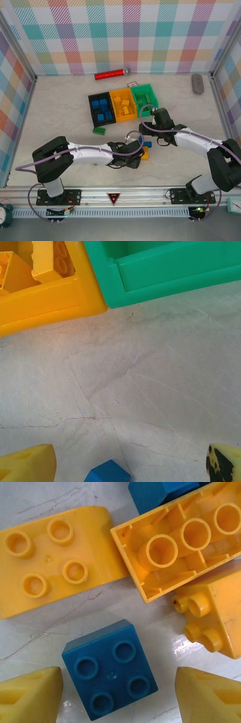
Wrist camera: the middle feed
### Which direction and how far sideways to align the fingertips with the orange bin located at (x=36, y=301)?
Best guess: 0.07 m to the left.

### Tell me the along-axis distance from the gripper's tips to the orange bin located at (x=36, y=301).
It's 0.09 m.

### What's the end-effector-frame vertical offset between the gripper's line and the orange bin located at (x=36, y=301)?
Nudge it 0.05 m up.

